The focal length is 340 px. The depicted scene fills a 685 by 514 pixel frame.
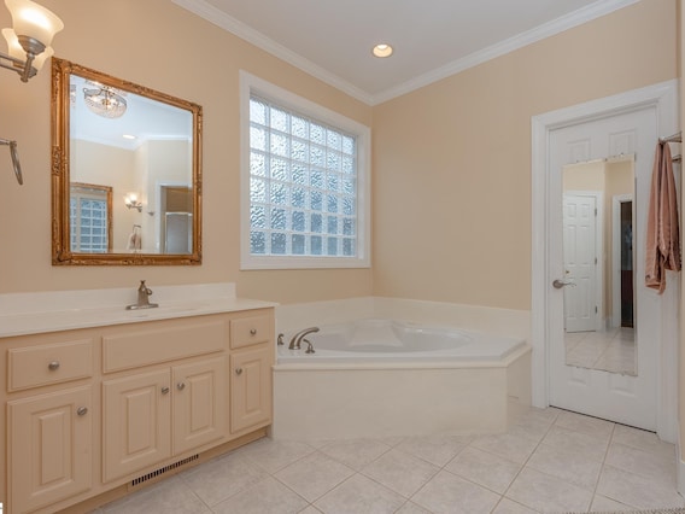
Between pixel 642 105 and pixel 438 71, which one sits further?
pixel 438 71

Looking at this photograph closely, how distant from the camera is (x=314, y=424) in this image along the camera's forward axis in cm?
216

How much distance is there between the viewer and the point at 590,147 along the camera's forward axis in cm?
238

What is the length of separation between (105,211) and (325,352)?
1.54 metres

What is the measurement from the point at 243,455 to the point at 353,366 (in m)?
0.80

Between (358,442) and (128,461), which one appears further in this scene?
(358,442)

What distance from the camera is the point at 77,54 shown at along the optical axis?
1.89m

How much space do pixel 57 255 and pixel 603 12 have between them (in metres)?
3.60

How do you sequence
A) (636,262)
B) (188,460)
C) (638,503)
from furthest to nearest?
(636,262) → (188,460) → (638,503)

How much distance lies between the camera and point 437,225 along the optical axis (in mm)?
3130

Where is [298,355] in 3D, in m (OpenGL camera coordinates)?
(-0.28, -0.64, -2.27)

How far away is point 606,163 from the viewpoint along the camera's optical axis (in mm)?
2319

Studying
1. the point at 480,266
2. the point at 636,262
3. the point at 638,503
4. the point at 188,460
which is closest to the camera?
the point at 638,503

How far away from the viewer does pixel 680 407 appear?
5.17 feet

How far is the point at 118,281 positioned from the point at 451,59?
300cm

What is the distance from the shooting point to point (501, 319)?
2711mm

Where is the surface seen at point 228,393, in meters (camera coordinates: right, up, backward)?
(-0.64, -0.77, -1.97)

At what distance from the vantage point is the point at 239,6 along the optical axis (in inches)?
93.1

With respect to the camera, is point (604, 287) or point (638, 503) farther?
point (604, 287)

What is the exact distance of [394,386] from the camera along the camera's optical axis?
2.18 m

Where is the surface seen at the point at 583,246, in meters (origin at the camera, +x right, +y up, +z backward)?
(1.74, 0.07, -2.43)

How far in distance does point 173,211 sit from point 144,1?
126 centimetres

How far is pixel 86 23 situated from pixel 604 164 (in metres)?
3.29
